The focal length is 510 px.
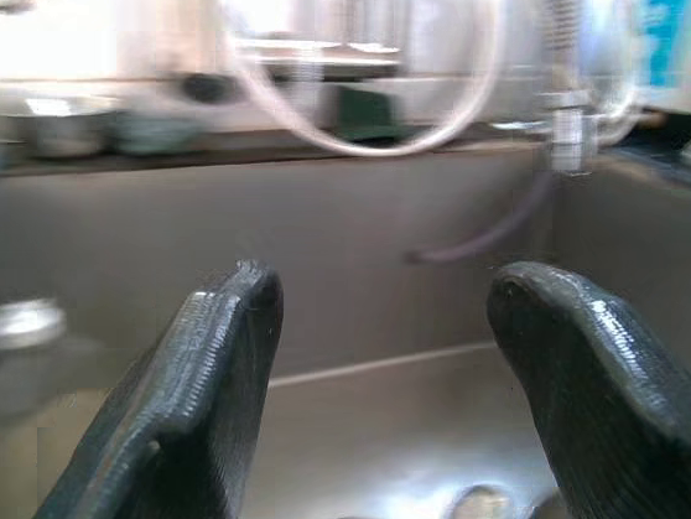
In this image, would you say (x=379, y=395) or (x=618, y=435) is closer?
(x=618, y=435)

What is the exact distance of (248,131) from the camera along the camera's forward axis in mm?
413

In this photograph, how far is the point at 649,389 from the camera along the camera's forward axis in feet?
0.20

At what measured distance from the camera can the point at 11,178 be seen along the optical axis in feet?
1.14

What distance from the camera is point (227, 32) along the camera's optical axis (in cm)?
34.7

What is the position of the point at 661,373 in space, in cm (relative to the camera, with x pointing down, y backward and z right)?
(1.4, -6.2, 4.0)

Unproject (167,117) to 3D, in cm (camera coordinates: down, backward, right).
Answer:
(-11.1, -38.9, -13.9)

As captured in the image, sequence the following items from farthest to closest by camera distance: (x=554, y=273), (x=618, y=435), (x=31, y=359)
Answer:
(x=31, y=359) → (x=554, y=273) → (x=618, y=435)

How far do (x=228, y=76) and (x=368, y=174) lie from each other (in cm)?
13.2

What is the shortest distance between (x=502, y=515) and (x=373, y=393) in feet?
0.55

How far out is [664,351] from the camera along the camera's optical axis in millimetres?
65

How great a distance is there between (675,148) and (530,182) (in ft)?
0.38

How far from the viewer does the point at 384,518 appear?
1.216 ft

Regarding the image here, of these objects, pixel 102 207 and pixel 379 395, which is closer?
pixel 102 207

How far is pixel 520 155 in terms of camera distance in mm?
442

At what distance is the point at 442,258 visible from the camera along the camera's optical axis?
18.49 inches

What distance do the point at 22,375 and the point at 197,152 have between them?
0.619ft

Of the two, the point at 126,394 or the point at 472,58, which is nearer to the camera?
the point at 126,394

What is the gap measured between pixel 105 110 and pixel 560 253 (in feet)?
1.32

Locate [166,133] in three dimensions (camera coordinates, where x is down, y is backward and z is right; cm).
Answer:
(-9.4, -37.3, -13.4)

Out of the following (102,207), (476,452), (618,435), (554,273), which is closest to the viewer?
(618,435)

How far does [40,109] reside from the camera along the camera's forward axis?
1.181 ft

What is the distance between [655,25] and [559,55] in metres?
0.19
